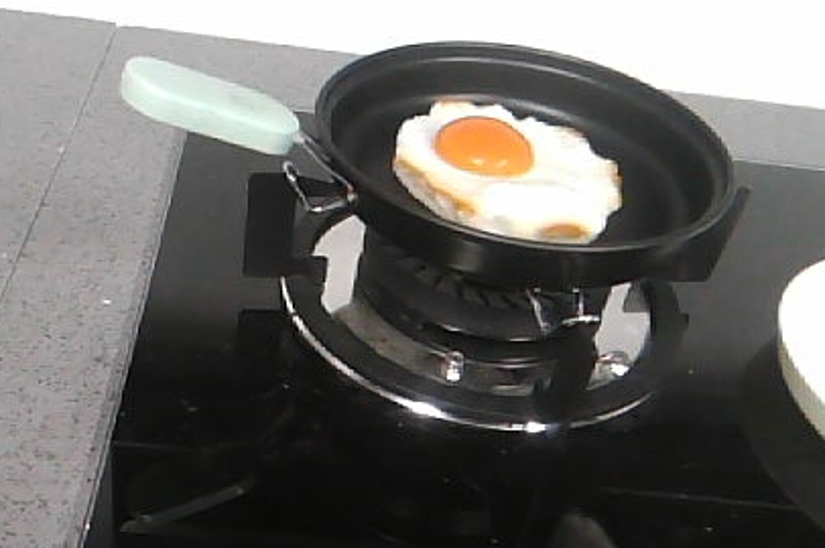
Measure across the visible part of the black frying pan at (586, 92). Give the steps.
True span ≈ 22.7 cm
Edge pixels: (123, 88), (739, 211)
Span in the image = sqrt((739 - 123)^2 + (211 - 88)^2) = 628 px
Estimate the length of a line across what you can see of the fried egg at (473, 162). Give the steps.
True span ≈ 9.2 cm
Edge pixels: (396, 139), (618, 206)
Span in the image = sqrt((618 - 396)^2 + (206 - 139)^2) = 232 px
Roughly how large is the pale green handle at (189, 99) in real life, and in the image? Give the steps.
True span ≈ 6.1 cm
Edge pixels: (122, 78), (295, 134)
Span in the image = sqrt((295 - 122)^2 + (134 - 78)^2) = 182 px
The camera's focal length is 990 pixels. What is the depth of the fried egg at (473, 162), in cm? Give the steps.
Distance = focal length * true span / span in the image = 990 * 9.2 / 232 = 39.3 cm
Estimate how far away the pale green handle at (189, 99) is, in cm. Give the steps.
Distance = focal length * true span / span in the image = 990 * 6.1 / 182 = 33.2 cm
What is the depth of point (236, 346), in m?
0.416
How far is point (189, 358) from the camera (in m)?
0.408
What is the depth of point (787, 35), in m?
0.651
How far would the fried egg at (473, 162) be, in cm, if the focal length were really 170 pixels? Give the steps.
Distance = focal length * true span / span in the image = 170 * 9.2 / 232 = 6.7 cm
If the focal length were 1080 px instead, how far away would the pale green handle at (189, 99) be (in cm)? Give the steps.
Distance = focal length * true span / span in the image = 1080 * 6.1 / 182 = 36.2 cm
